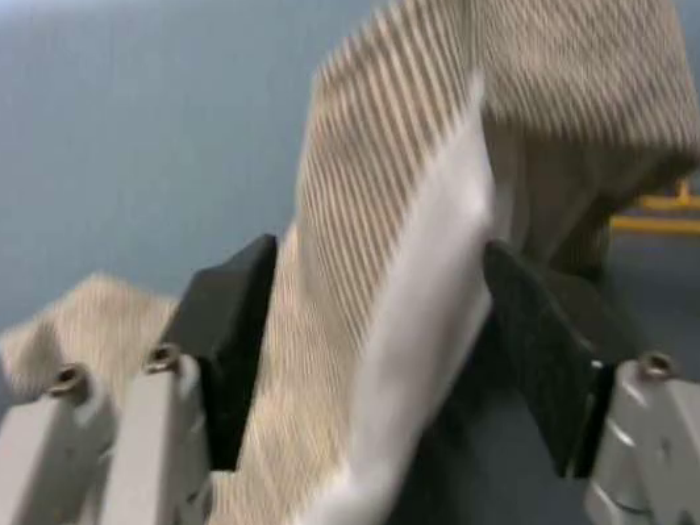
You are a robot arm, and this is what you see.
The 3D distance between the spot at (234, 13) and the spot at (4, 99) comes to 30 cm.
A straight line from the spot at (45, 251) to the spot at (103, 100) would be 18 cm long.
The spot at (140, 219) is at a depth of 60 cm.
